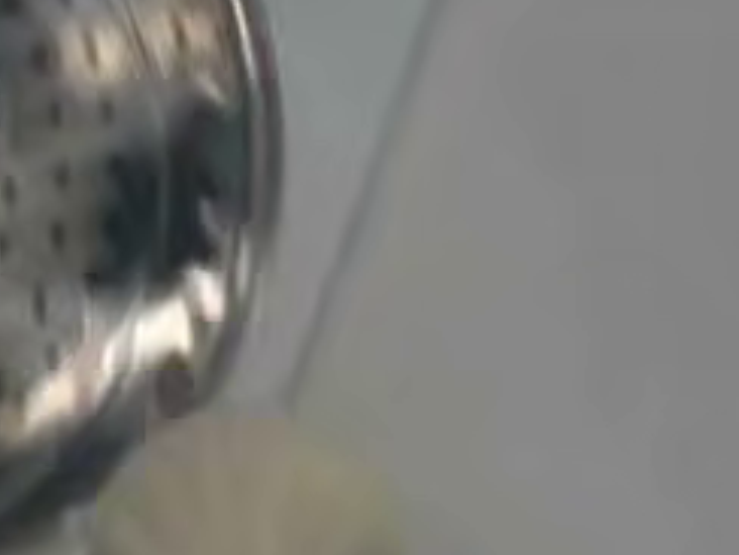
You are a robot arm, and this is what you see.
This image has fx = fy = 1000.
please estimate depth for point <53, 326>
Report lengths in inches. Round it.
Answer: 14 inches.
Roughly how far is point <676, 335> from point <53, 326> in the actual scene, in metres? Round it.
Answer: 0.28 metres.
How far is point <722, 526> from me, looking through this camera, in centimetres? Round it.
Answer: 41 centimetres.
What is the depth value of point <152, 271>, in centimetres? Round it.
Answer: 37 centimetres.
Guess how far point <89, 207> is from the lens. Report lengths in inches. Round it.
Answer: 15 inches.
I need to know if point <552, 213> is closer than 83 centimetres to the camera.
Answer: Yes.
